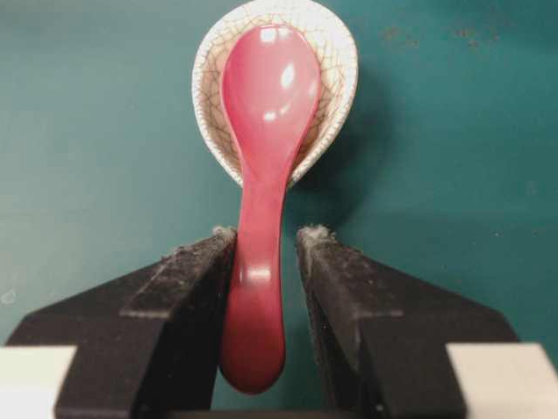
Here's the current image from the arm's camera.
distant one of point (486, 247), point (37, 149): point (37, 149)
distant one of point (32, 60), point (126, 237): point (32, 60)
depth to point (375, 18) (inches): 10
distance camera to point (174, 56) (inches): 11
